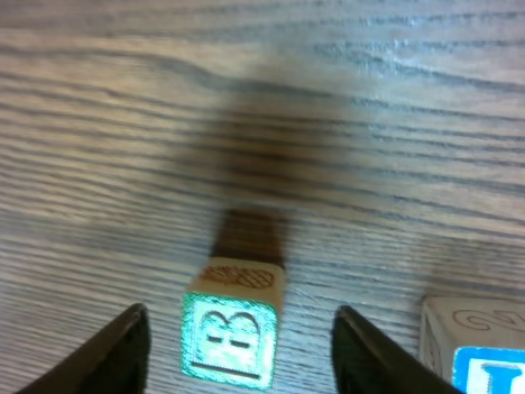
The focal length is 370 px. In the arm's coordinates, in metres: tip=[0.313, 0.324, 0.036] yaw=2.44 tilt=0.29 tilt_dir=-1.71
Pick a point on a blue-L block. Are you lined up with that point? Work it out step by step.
Blue-L block: pixel (495, 372)
Where the gripper would land: (244, 305)
Gap right in the image ≈ 0.067 m
Gap up in the image ≈ -0.013 m
Image right, in the arm's axes = (cos(yaw), sin(yaw)) = (cos(2.44), sin(2.44)) = (-0.764, 0.645)
Image up, in the arm's axes = (-sin(yaw), cos(yaw)) = (-0.645, -0.764)
Move = gap right × image right + gap up × image up = 0.067 × (-0.764, 0.645) + (-0.013) × (-0.645, -0.764) = (-0.043, 0.053) m
New position = tip + move = (0.313, 0.324) + (-0.043, 0.053) = (0.270, 0.377) m
Length of the move = √((-0.043)² + 0.053²) = 0.068 m
Lined up (within 0.02 m)? 0.068 ≥ 0.02, so no
